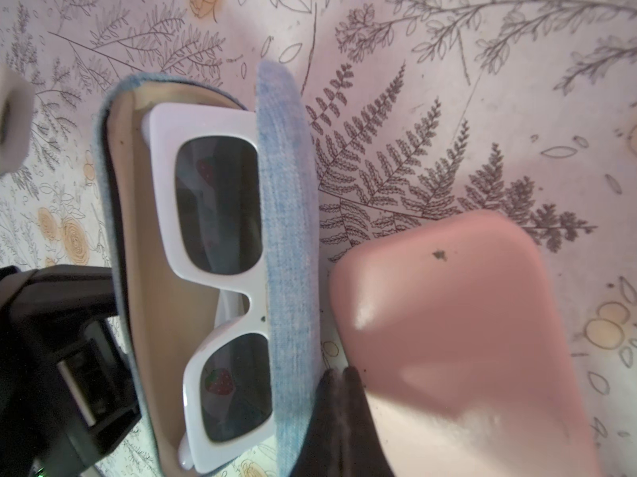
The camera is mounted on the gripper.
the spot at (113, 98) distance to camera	8 cm
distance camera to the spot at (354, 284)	9 cm
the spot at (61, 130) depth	21 cm
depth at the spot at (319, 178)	12 cm
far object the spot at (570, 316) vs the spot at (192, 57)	The spot at (192, 57)
